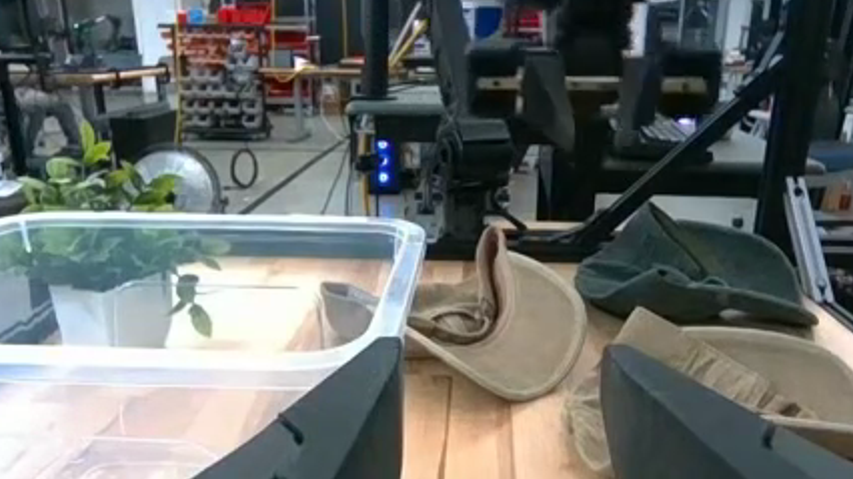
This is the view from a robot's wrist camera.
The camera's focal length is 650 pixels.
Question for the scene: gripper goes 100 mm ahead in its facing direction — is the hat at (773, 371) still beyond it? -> yes
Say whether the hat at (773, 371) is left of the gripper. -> no
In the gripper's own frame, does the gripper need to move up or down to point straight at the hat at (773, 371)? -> down
